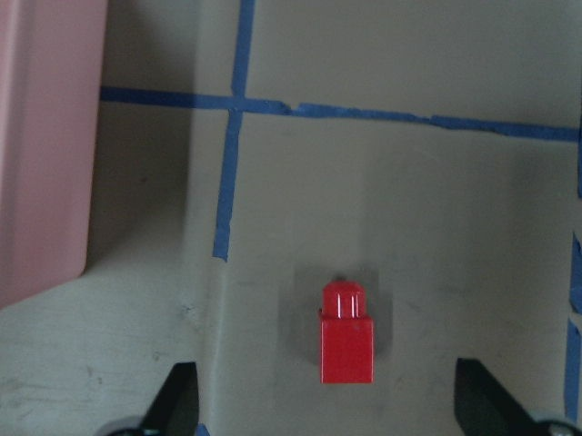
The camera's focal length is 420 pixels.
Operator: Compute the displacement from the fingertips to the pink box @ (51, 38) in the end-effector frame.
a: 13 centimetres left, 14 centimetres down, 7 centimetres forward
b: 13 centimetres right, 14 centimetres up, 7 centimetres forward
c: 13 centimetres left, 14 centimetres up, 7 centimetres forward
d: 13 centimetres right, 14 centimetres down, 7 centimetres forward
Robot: c
